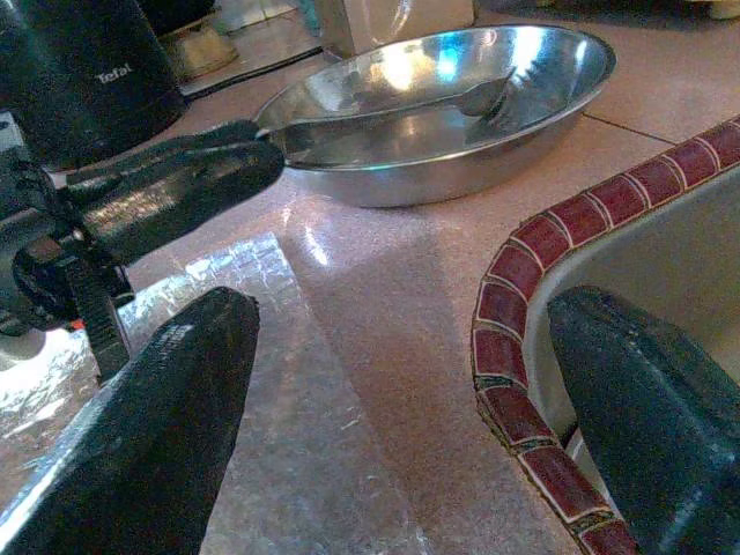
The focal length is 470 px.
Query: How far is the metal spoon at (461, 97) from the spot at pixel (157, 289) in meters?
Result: About 0.188 m
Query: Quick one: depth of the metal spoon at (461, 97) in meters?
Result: About 0.259 m
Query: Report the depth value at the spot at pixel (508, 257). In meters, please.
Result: About 0.167 m
